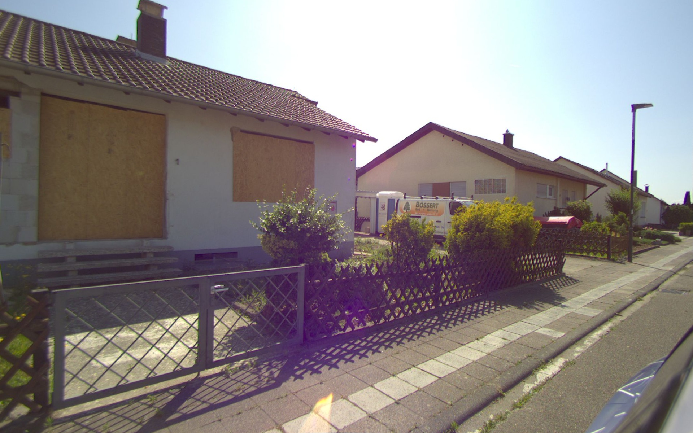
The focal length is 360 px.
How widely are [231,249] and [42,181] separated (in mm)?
3604

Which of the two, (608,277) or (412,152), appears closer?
(608,277)

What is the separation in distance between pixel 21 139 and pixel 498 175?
1909cm

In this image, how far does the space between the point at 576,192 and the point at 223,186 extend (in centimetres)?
2652

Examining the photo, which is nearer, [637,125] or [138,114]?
[138,114]

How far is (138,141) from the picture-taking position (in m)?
7.21

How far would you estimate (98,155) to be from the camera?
22.3 feet

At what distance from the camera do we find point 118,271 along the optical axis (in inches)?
266

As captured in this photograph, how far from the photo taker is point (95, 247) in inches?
249

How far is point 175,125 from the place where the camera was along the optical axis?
24.4 ft

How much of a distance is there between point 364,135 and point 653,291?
724 cm

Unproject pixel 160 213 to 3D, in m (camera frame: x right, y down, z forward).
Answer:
(-3.80, 0.01, 7.49)

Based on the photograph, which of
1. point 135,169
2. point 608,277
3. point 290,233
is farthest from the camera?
point 608,277

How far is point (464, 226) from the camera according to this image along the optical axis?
7.56 m

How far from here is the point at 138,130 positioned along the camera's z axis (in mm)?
7202

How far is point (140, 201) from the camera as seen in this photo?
726 cm

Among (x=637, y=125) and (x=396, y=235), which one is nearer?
(x=396, y=235)

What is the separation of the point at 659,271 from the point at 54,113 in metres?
14.4

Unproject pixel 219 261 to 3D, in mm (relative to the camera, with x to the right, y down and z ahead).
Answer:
(-2813, 1075, 8232)

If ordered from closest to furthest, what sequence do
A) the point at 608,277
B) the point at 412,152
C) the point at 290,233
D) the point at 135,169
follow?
the point at 290,233, the point at 135,169, the point at 608,277, the point at 412,152

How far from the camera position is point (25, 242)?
19.4 feet

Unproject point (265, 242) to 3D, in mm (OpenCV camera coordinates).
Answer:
(-1050, 400, 4904)

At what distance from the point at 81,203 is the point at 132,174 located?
39.5 inches
